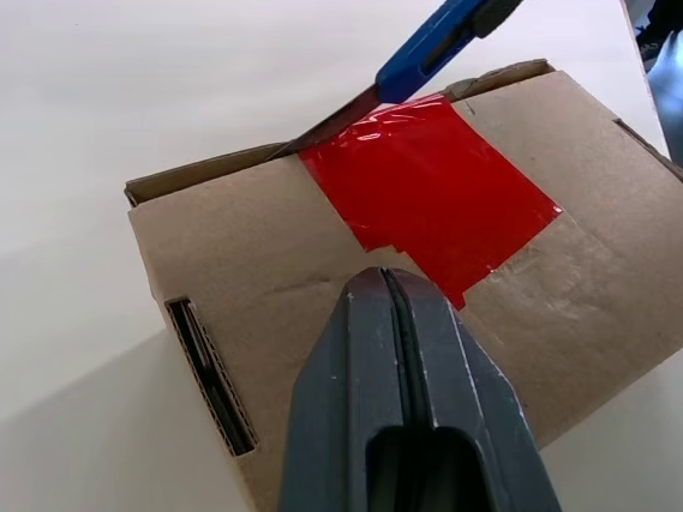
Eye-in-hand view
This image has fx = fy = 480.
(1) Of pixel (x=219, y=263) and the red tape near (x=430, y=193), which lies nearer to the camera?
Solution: Pixel (x=219, y=263).
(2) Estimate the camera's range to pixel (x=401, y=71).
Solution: 12.5 cm.
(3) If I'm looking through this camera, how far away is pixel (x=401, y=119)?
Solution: 14.6 cm.
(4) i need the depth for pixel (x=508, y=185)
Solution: 13.5 cm.
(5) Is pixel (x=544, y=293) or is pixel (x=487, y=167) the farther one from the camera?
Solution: Pixel (x=487, y=167).
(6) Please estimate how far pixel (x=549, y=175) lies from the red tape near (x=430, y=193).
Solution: 4.0 cm.
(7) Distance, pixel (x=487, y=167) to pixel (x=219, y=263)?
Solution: 8.2 cm.
